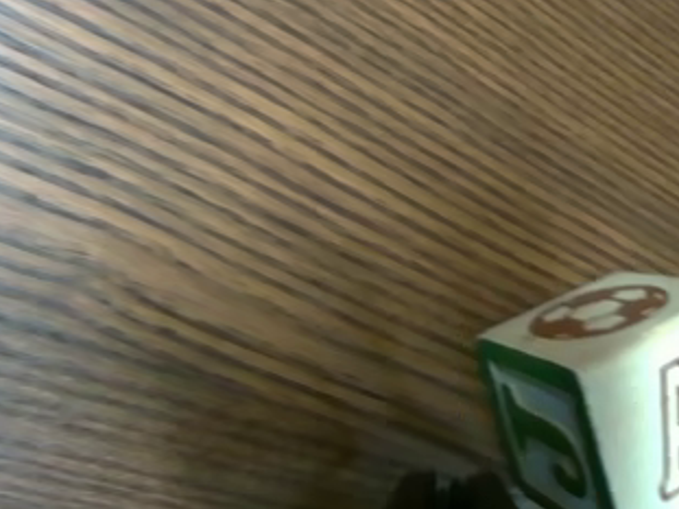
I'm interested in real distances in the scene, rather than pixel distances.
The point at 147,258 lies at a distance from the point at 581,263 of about 7.0cm.
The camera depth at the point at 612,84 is 12.0cm.
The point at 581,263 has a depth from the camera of 12.0cm.
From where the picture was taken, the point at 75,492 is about 9.9cm away.
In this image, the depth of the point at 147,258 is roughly 10.0cm.
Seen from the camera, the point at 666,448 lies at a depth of 8.9cm.
